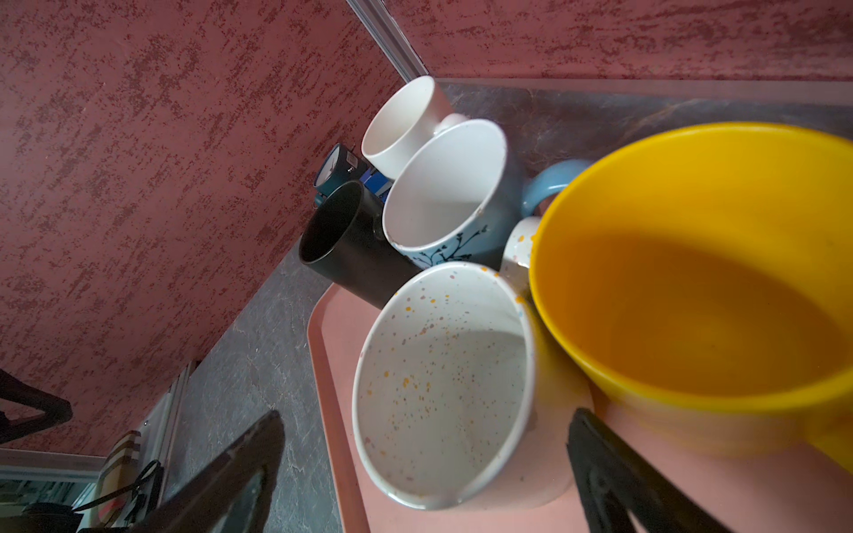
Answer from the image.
Prompt: Given the gripper's current pointing direction, how far ahead of the fingertips is the speckled white cup at pixel <442, 423>? No need to be exact.
Response: 5 cm

Prompt: Given the gripper's current pointing direction, how far ahead of the fingertips is the light blue cup at pixel <460, 196>? No need to be exact.
Response: 14 cm

Prompt: Given the gripper's current pointing direction, how far ahead of the fingertips is the black cup at pixel <344, 248>? No need to be exact.
Response: 15 cm

Prompt: Must the jaws be moved left so they line up with the light blue cup at pixel <460, 196>?
Response: No

Prompt: Is the tool tip left of the speckled white cup at pixel <442, 423>?
Response: Yes

Prompt: Gripper pointing at the black cup at pixel <344, 248> with under 2 cm of offset from its axis?
Response: No

